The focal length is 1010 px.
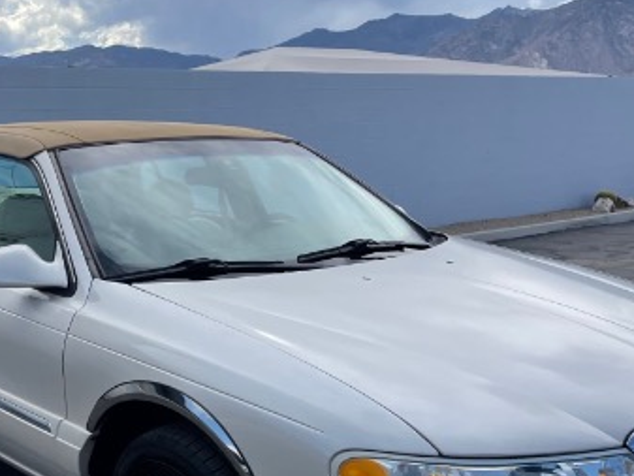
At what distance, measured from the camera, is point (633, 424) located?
2.50 meters

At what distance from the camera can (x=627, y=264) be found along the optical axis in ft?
36.1

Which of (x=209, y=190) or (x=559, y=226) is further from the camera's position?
(x=559, y=226)

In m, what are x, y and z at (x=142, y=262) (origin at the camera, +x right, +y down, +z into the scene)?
(-0.59, 0.08, 3.34)

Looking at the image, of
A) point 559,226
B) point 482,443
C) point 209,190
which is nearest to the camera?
point 482,443

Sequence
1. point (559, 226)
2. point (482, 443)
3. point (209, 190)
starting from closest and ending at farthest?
point (482, 443), point (209, 190), point (559, 226)

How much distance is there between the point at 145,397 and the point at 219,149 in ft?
4.96

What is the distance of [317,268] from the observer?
3.48m

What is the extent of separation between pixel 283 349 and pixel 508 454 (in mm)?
673

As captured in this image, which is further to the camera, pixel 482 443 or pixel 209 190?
pixel 209 190

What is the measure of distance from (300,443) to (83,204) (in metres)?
1.47

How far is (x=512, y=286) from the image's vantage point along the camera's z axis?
3.46m

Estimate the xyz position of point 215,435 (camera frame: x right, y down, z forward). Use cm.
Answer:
(-27, 53, 264)

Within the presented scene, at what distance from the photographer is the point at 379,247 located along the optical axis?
3.82 meters

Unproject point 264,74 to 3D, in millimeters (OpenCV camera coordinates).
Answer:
(-629, -1929, 12042)

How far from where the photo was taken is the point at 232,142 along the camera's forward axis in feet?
14.0

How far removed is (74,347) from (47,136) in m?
1.11

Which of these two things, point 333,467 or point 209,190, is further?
point 209,190

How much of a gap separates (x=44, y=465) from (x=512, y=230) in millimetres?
10769

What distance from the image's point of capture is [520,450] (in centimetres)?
236

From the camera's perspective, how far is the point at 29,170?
378 centimetres

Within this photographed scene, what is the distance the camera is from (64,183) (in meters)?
3.59

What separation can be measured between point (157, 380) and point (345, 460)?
0.71 meters
